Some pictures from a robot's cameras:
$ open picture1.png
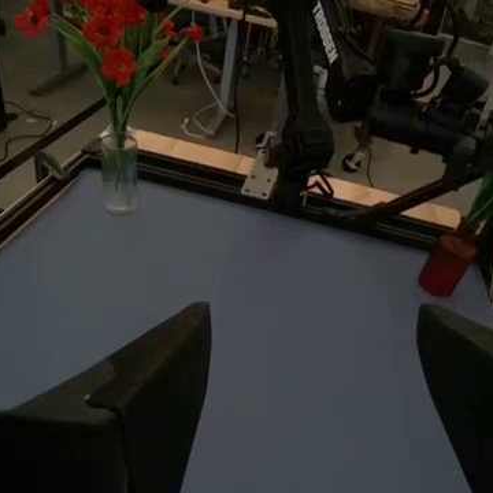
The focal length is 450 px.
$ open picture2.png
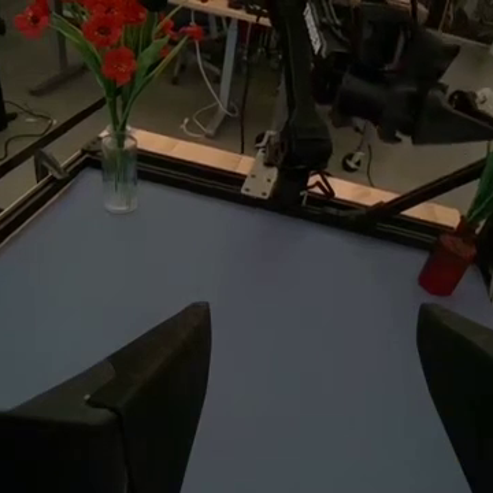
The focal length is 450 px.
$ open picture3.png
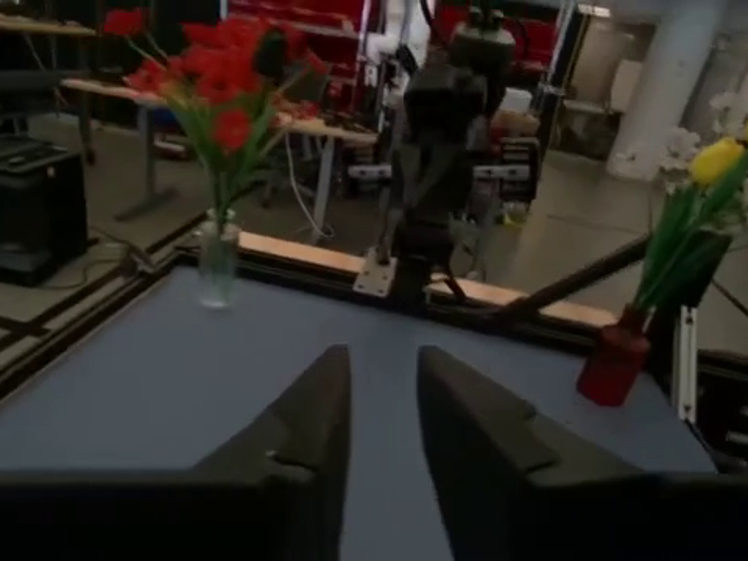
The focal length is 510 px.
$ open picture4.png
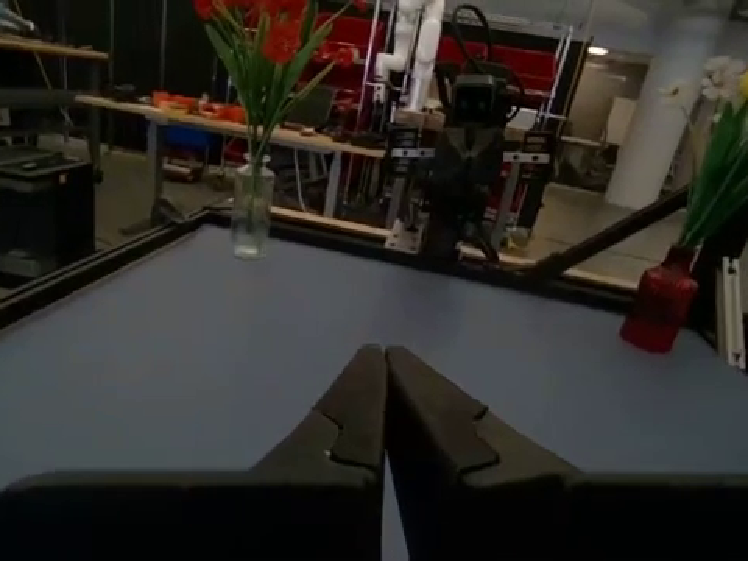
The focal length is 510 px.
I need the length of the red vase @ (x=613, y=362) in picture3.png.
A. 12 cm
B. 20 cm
A.
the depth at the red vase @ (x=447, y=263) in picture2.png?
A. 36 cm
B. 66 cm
B.
